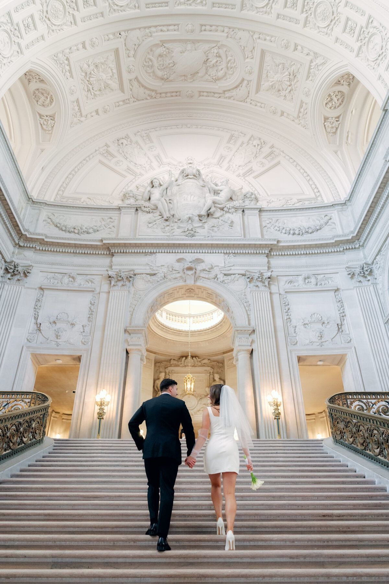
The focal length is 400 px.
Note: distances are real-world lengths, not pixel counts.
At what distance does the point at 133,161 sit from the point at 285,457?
14962 mm

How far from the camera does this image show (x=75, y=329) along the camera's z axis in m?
14.1

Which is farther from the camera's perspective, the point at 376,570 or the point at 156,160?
the point at 156,160

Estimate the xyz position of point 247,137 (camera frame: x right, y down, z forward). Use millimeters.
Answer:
(2506, -7319, 18828)

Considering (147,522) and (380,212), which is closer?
(147,522)

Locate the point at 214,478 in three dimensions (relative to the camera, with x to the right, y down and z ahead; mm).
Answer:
(198, 1882, 4023)

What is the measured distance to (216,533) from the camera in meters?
4.07

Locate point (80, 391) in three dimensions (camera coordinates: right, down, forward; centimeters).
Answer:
(-370, 322, 1294)

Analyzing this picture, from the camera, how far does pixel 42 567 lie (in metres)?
3.42

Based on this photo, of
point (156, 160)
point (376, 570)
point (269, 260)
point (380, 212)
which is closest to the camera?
point (376, 570)

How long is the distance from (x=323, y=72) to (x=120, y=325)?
12.6 meters

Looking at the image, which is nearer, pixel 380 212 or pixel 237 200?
pixel 380 212

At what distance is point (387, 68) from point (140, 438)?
13.1 m

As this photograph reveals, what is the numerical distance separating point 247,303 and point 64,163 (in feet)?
33.6

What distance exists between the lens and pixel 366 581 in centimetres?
313

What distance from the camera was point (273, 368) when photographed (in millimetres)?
13328

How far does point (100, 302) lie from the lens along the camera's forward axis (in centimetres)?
1463

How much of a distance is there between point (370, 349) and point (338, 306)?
1.92 meters

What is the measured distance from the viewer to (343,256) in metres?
15.2

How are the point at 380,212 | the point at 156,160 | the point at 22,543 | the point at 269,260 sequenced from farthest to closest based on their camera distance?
the point at 156,160 → the point at 269,260 → the point at 380,212 → the point at 22,543

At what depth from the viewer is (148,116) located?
19.2 m

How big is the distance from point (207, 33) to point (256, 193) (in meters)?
6.93

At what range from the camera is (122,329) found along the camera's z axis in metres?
14.0
